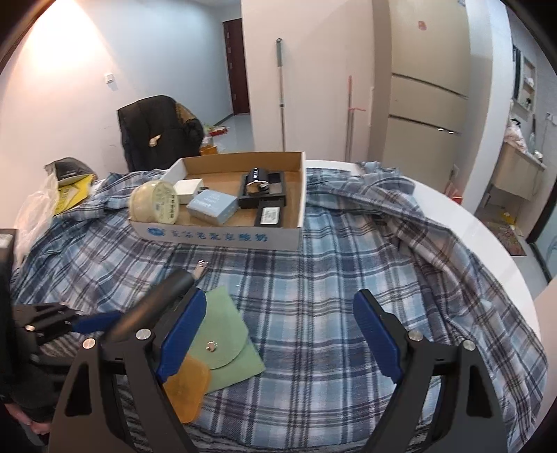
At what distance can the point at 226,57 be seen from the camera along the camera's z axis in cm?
308.5

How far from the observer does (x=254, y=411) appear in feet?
0.414

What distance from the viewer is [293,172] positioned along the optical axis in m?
0.369

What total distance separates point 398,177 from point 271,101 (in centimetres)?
148.0

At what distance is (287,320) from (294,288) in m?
0.037

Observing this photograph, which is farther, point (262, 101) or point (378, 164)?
point (262, 101)

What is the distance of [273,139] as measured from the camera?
1.644 meters

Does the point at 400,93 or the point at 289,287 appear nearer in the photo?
the point at 289,287

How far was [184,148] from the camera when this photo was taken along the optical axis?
4.403ft

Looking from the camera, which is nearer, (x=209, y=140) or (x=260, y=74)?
(x=260, y=74)

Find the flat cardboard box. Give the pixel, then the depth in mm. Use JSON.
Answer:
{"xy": [222, 237], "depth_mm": 244}

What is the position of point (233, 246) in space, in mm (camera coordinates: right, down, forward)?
(-54, 16, 257)

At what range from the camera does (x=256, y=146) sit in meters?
1.716

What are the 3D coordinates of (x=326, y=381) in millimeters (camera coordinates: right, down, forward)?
(40, 122, 143)

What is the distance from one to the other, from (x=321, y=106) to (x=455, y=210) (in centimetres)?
141.2

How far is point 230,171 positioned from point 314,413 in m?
0.387

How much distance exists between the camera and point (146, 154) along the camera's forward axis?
1284 mm

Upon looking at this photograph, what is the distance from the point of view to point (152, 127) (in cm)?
118.2
